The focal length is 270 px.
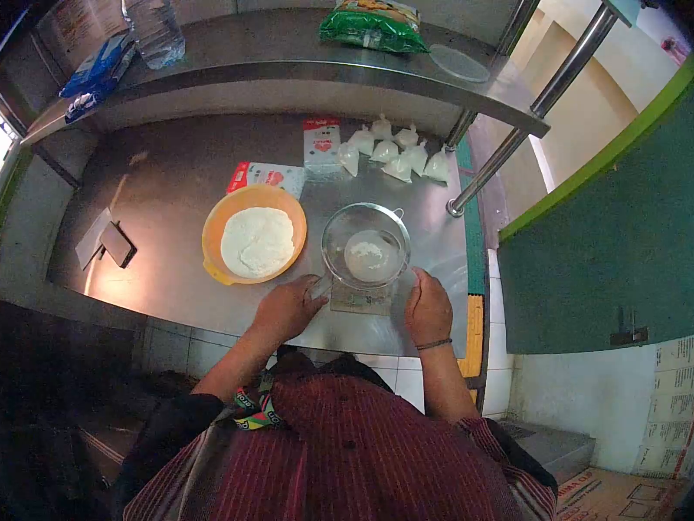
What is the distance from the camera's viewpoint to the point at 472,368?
1322 mm

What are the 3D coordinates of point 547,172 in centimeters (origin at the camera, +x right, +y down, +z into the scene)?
(124.8, -55.7, 124.2)

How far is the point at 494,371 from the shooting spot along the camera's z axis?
130.5 centimetres

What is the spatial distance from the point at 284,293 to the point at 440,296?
25.9 centimetres

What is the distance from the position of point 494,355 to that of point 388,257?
4.142 feet

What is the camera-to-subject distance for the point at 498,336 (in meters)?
1.379

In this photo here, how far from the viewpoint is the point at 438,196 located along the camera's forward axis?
0.725m

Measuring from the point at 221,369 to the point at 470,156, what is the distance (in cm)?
218.7

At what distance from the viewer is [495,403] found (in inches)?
47.41

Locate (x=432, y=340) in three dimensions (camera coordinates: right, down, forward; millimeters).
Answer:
(143, 132, 414)

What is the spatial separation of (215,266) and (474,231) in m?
1.562

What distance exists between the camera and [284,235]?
620mm

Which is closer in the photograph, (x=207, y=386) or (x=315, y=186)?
(x=207, y=386)

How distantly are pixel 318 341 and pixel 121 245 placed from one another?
0.636 m

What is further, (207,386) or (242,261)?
(242,261)

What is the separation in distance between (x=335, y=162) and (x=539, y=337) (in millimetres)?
1376

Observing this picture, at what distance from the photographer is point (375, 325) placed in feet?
1.945

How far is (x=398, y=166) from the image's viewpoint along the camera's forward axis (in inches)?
26.93

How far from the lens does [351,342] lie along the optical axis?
0.577m

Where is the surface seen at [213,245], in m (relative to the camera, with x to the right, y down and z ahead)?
(-0.290, -0.034, 0.532)

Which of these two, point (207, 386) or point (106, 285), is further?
point (106, 285)
